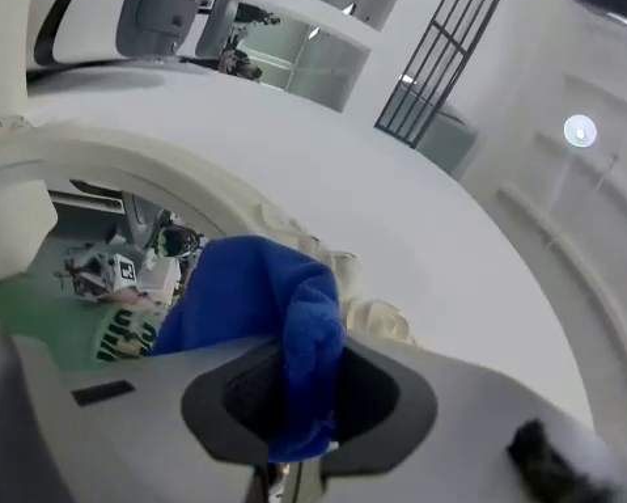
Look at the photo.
distance from camera to the surface at 429,67 in centimetres? Answer in JSON. Answer: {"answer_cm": 169.0}
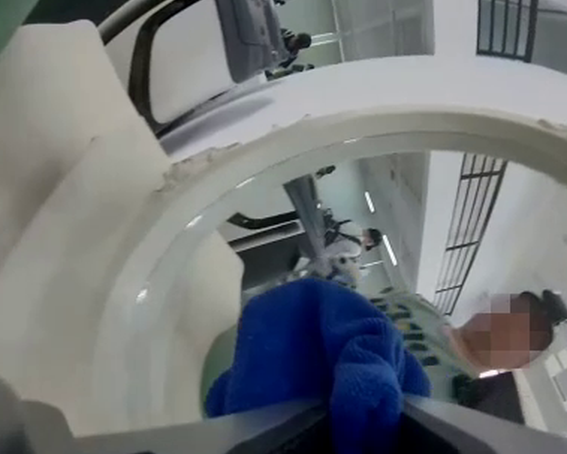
distance from camera to the surface at 186,228 in centimetres? Answer in JSON. Answer: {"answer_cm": 31.3}
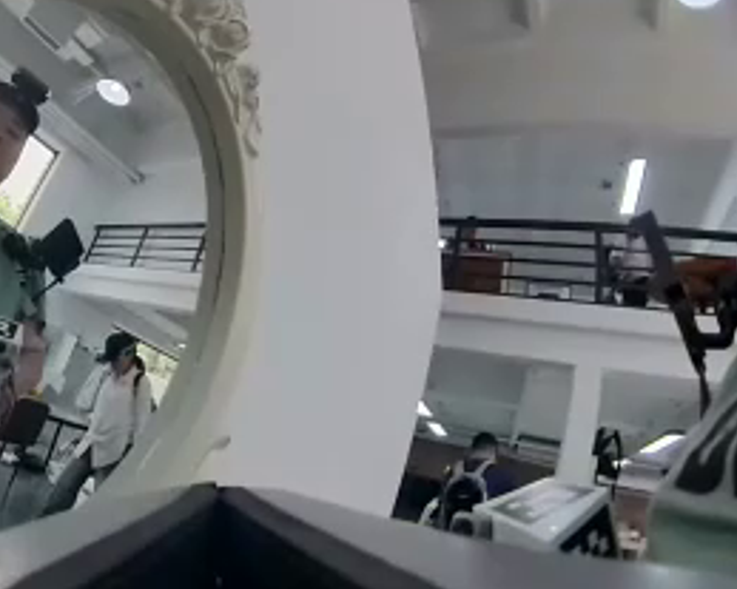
distance from camera to the surface at 462,206 in centimetres? Answer in JSON. Answer: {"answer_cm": 599.1}
